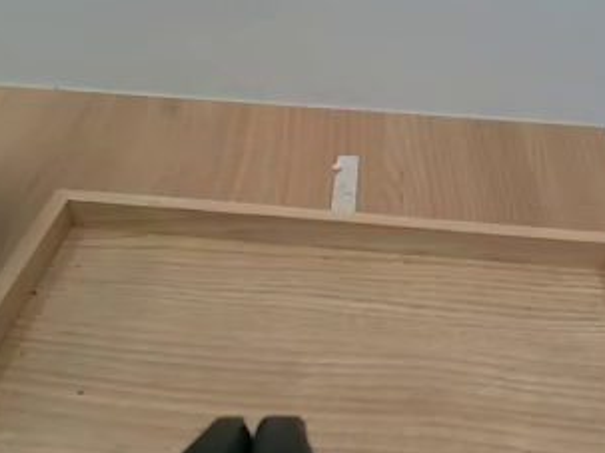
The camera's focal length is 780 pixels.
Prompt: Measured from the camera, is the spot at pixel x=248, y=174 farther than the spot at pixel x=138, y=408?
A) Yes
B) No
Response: A)

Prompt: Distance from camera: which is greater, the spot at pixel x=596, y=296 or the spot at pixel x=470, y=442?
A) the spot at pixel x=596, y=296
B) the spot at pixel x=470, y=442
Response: A)

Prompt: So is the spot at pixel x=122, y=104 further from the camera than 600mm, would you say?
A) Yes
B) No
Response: B)

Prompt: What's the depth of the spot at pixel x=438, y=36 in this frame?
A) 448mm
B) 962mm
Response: A)

